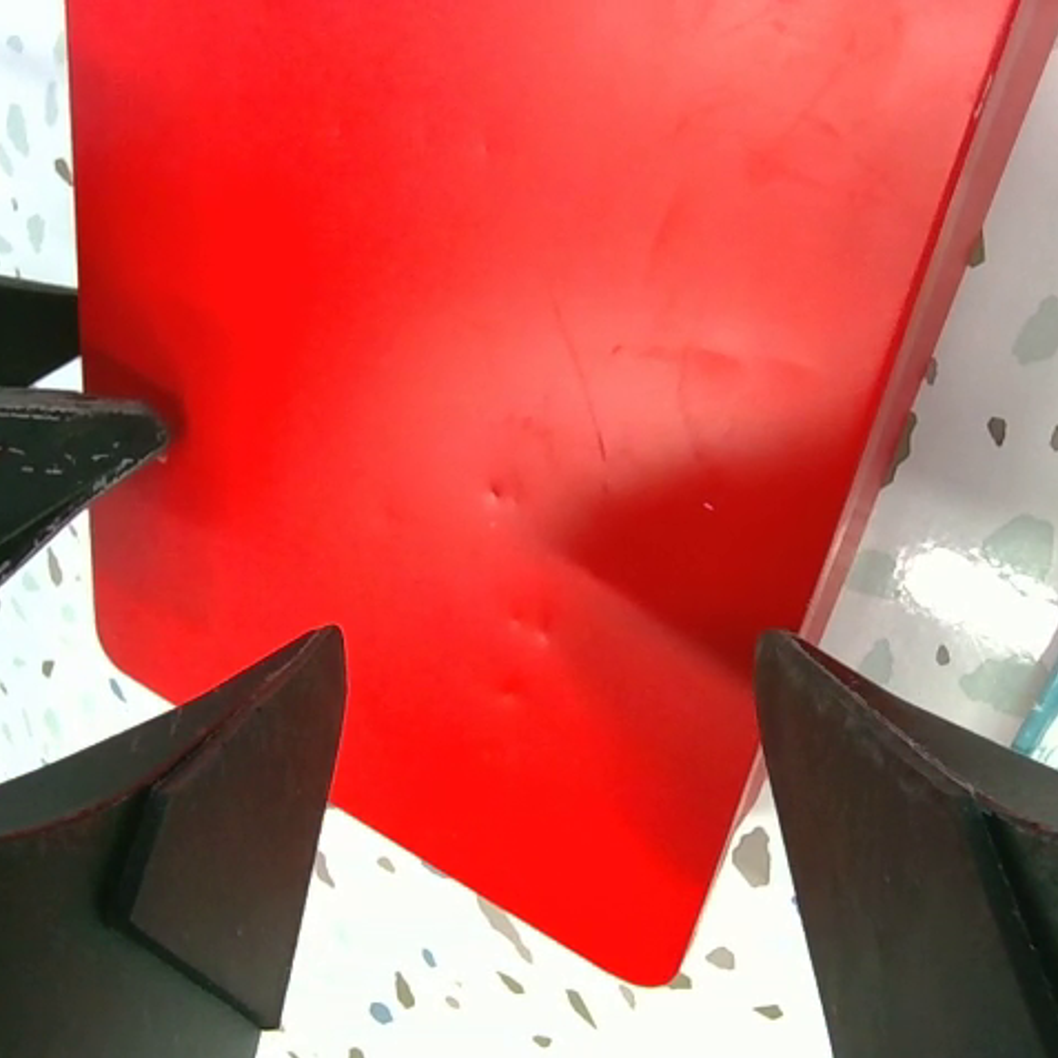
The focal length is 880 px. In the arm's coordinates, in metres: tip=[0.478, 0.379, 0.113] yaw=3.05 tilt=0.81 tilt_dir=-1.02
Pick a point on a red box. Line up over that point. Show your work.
Red box: pixel (517, 311)
Spot straight below the gripper: (619, 609)
Offset right in the image ≈ -0.020 m
Offset up in the image ≈ 0.056 m
Image right, in the arm's axes = (cos(yaw), sin(yaw)) = (cos(3.05), sin(3.05)) = (-0.996, 0.091)
Image up, in the arm's axes = (-sin(yaw), cos(yaw)) = (-0.091, -0.996)
Move = offset right × image right + offset up × image up = -0.020 × (-0.996, 0.091) + 0.056 × (-0.091, -0.996) = (0.015, -0.058) m
New position = tip + move = (0.478, 0.379) + (0.015, -0.058) = (0.493, 0.321) m
Distance to move = √(0.015² + (-0.058)²) = 0.060 m
Lined up to begin with (within 0.02 m)? 0.060 ≥ 0.02, so no
